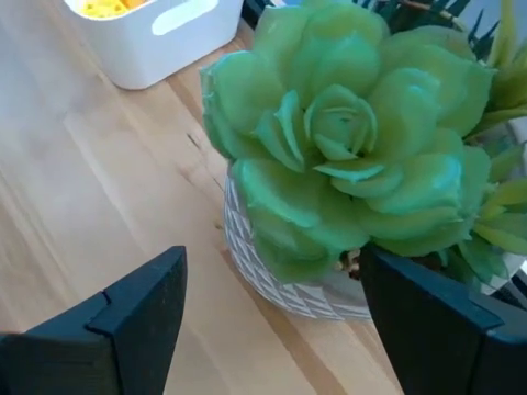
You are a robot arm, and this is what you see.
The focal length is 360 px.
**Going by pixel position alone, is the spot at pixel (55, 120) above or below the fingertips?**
In the frame, the spot at pixel (55, 120) is above the fingertips.

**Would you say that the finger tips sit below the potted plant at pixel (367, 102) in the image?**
Yes.

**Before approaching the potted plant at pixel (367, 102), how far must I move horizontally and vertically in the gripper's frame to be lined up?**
Shift 2.9 cm right and 4.4 cm up.

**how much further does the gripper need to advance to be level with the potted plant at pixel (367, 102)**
About 2.1 cm.

